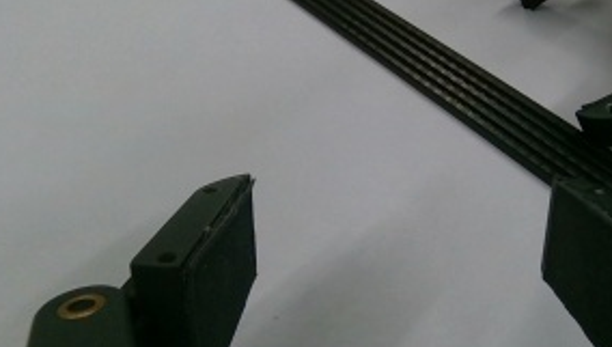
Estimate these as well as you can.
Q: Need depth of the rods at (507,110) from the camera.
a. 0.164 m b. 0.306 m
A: a.
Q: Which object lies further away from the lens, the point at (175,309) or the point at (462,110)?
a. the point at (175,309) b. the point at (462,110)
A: b.
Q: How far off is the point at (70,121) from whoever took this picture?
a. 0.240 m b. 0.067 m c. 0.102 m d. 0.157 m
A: d.
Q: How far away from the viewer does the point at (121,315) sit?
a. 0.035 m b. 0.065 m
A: b.
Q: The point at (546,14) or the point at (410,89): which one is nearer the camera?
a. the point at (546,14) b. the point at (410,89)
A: b.
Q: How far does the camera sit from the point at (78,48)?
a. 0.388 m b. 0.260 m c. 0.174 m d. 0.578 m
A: c.
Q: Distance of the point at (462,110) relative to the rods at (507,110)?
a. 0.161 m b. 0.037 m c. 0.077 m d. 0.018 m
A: d.
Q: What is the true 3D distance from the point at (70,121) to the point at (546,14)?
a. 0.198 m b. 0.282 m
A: a.
